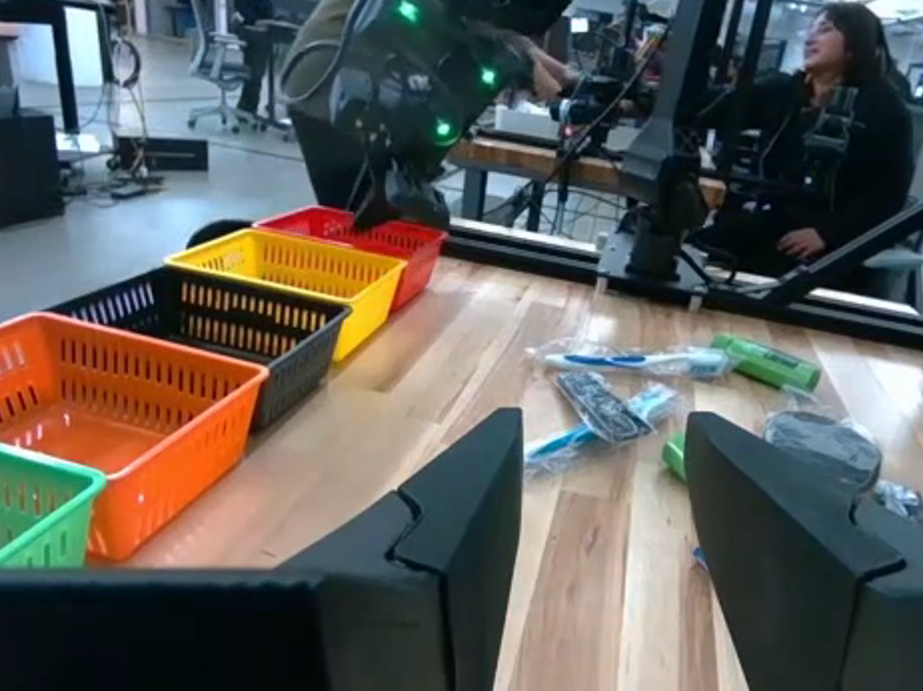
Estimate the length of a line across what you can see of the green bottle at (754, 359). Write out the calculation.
Actual size ≈ 10.0 cm
Endpoints: (711, 343), (816, 383)
Apparent size = sqrt((816 - 711)^2 + (383 - 343)^2) = 112 px
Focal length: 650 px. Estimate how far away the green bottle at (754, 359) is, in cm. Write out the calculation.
Depth = focal length * actual size / apparent size = 650 * 10.0 / 112 = 58.0 cm
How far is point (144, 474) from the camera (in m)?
0.279
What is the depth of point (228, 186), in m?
4.175
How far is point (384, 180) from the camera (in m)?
0.551
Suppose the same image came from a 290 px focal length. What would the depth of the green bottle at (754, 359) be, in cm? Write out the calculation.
Depth = focal length * actual size / apparent size = 290 * 10.0 / 112 = 25.9 cm
